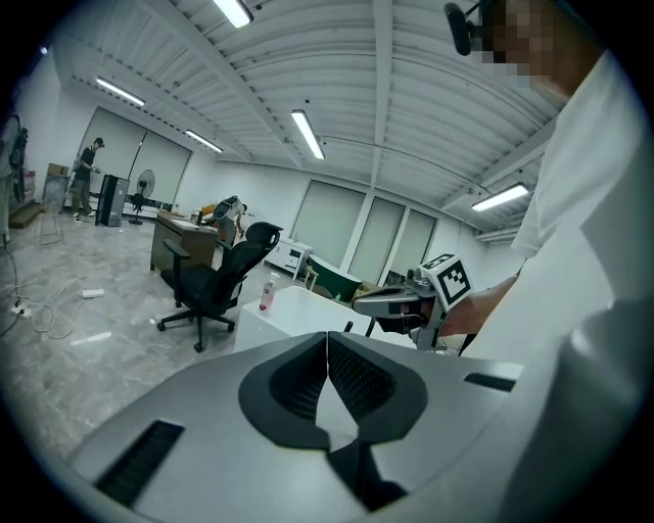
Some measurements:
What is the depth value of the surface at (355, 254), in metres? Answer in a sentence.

The camera is separated from the surface at (355, 254) by 3.65 metres.

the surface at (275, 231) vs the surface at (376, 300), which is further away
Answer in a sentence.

Depth comparison of the surface at (275, 231) and the surface at (376, 300): the farther is the surface at (275, 231).

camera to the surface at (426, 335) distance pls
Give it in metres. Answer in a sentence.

The range from the camera to the surface at (426, 335) is 0.21 metres.

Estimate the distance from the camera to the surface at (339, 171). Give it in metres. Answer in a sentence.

The depth of the surface at (339, 171) is 3.40 metres.

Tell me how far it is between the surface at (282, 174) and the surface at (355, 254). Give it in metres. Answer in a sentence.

Measured point to point, the surface at (282, 174) and the surface at (355, 254) are 2.96 metres apart.

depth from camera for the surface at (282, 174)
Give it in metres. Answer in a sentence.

The surface at (282, 174) appears at a camera distance of 3.87 metres.

